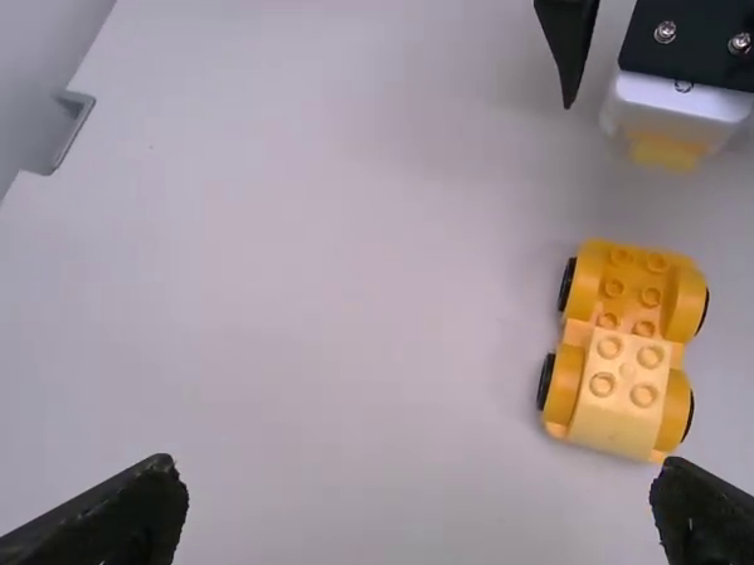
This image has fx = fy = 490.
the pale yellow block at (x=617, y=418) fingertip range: 13.0 centimeters
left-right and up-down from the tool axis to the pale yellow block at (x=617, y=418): right 8.1 centimeters, down 5.4 centimeters
